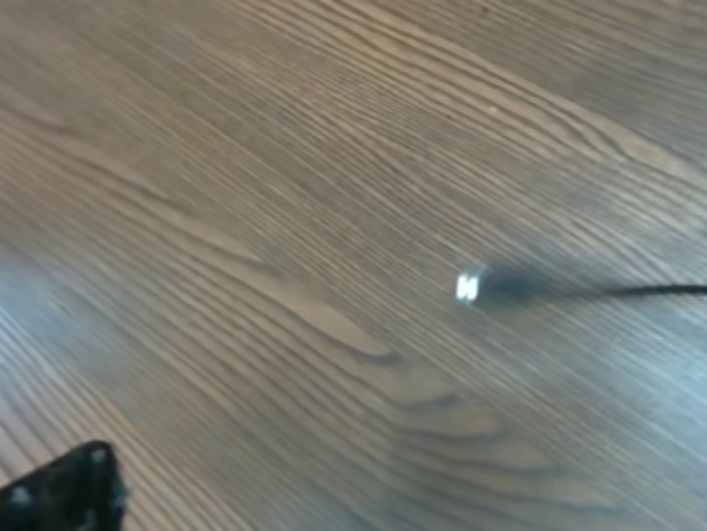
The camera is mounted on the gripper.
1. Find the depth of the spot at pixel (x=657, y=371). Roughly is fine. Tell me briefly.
About 28 cm from the camera.
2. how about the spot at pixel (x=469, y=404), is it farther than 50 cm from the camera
No.
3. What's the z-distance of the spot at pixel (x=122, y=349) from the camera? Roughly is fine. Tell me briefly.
Around 40 cm.
